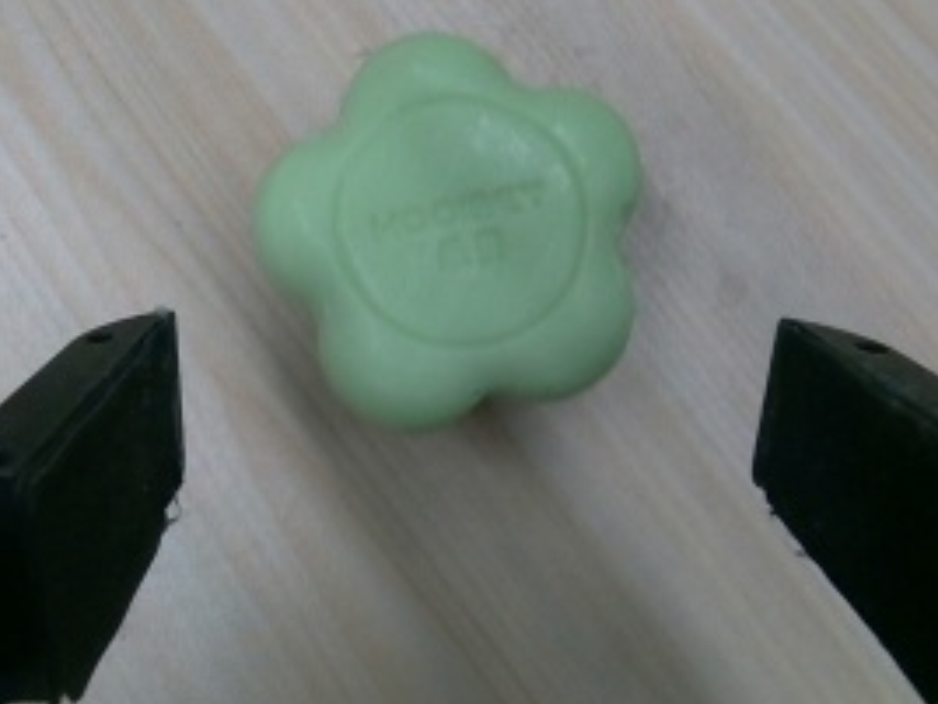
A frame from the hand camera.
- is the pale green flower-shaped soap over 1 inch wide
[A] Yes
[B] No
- [A] Yes
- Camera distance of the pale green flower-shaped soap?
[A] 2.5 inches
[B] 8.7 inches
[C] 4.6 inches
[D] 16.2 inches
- [C] 4.6 inches
